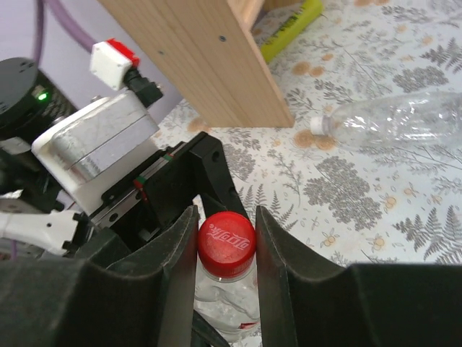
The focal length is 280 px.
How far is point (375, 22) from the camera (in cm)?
55.1
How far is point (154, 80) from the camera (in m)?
0.711
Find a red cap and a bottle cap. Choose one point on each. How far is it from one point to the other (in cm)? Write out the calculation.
Red cap: pixel (227, 242), depth ≈ 10.4 cm
Bottle cap: pixel (316, 122), depth ≈ 45.3 cm
Offset in the image plane ≈ 17.7 cm
Depth offset = 45.3 - 10.4 = 34.9 cm
Total distance = sqrt(offset in the image plane^2 + depth offset^2) = sqrt(17.7^2 + 34.9^2) = 39.1 cm
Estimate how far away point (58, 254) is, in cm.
44.0
